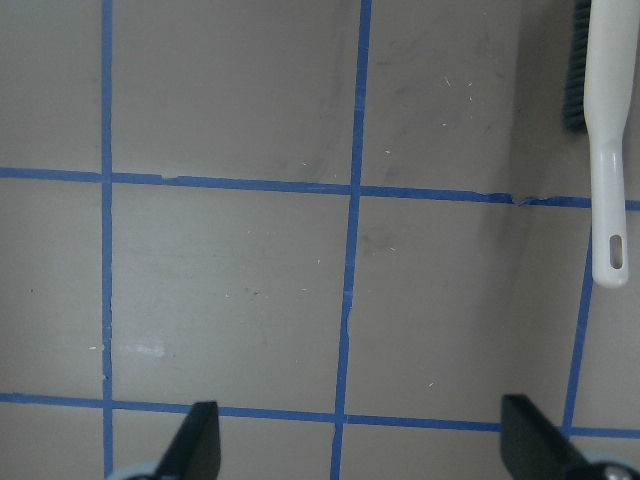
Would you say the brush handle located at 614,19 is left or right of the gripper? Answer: right
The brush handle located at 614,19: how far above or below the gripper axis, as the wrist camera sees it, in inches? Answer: 8 up
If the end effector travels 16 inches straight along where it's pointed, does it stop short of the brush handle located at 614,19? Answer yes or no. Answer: No
